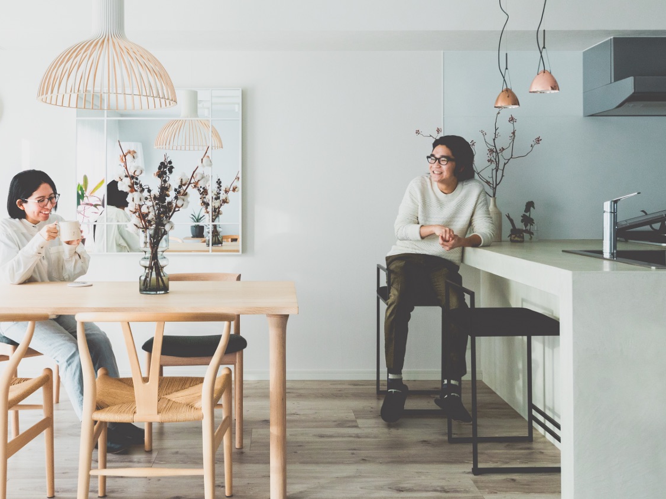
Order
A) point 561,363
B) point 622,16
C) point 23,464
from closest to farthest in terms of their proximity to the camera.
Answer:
point 561,363 → point 23,464 → point 622,16

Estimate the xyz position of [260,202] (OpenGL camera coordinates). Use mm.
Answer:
(-465, 297, -3680)

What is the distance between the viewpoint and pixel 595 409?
6.20 feet

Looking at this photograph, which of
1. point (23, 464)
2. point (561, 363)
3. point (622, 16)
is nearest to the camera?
point (561, 363)

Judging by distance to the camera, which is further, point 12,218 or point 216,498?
point 12,218

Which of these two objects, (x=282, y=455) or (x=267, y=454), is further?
(x=267, y=454)

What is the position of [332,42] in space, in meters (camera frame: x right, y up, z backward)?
(-0.01, 1.24, -3.47)

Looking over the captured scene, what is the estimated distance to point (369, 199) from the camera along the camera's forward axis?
3.72 metres

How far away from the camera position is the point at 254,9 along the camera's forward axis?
10.6 feet

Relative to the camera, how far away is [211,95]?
141 inches

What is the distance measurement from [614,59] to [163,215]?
8.75 ft

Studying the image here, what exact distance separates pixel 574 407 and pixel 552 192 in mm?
2162

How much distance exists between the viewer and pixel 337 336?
3748 mm

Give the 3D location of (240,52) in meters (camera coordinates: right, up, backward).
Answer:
(-0.58, 1.24, -3.63)

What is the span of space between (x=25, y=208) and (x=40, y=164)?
1.09 metres

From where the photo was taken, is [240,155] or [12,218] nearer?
[12,218]

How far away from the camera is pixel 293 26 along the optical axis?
10.7 feet

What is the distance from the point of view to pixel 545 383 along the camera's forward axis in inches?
111

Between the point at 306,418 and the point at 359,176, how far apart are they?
154 cm

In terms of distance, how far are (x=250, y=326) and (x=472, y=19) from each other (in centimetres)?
225

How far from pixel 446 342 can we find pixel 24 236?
2094 millimetres

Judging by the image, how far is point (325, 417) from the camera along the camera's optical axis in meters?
3.03

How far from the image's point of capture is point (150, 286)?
2.35m
